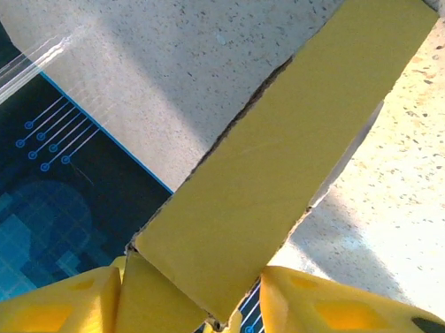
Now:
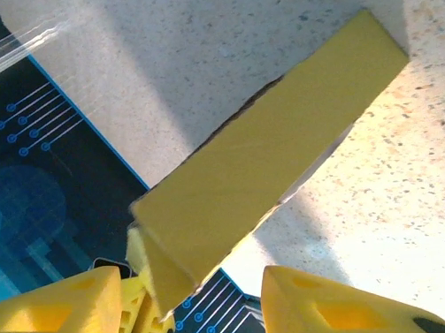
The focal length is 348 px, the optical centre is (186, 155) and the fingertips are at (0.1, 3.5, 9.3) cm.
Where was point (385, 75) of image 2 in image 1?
[405, 38]
